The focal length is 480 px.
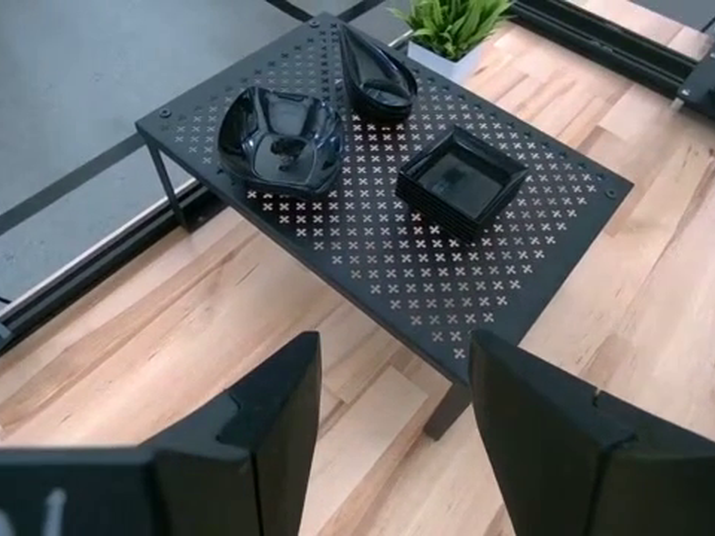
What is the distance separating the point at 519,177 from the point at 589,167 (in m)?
0.091

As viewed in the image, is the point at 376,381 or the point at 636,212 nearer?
the point at 376,381

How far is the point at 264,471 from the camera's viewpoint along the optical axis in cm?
6.3

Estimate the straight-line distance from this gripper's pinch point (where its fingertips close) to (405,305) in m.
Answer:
0.190

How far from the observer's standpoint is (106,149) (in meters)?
1.643

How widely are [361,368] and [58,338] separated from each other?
0.265 metres

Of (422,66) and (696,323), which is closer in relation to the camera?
(422,66)

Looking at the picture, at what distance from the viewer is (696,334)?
0.453 meters

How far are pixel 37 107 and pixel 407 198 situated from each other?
193.4 centimetres

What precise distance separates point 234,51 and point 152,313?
182.2cm

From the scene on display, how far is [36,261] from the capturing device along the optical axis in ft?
4.578

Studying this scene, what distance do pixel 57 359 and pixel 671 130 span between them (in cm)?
72.4

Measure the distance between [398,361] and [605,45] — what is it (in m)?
0.554

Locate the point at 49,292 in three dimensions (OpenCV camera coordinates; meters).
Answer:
(-0.270, 0.022, 0.417)

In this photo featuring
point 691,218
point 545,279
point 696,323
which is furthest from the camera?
point 691,218

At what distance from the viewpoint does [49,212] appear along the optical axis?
1.493 m

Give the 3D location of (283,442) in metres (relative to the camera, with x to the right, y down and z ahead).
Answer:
(-0.011, 0.026, 0.072)

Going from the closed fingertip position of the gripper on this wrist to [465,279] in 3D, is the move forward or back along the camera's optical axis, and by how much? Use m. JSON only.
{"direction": "forward", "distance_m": 0.202}

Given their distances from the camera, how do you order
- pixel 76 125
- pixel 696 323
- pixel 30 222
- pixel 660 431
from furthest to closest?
pixel 76 125
pixel 30 222
pixel 696 323
pixel 660 431

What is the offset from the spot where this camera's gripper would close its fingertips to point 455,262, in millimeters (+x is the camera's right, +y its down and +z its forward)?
(55, -23, 208)

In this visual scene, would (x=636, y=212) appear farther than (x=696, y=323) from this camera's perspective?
Yes

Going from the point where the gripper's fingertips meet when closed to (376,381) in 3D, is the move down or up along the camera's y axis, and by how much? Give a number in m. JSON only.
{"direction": "down", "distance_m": 0.077}

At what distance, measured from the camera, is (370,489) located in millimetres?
366

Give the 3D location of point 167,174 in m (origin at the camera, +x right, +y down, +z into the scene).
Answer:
(-0.165, -0.081, 0.416)

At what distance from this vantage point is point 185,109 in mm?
380

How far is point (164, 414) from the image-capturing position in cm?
38.6

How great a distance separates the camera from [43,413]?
381mm
